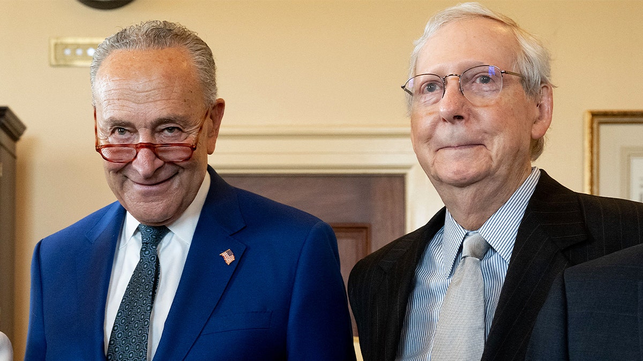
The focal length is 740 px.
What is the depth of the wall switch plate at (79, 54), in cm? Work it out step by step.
Edges: (49, 41), (102, 41)
Real size ≈ 24.5 cm
Size in the image = 102 − 49 = 53 px
Distance = focal length × real size ÷ size in the image = 740 × 24.5 ÷ 53 = 342.1 cm
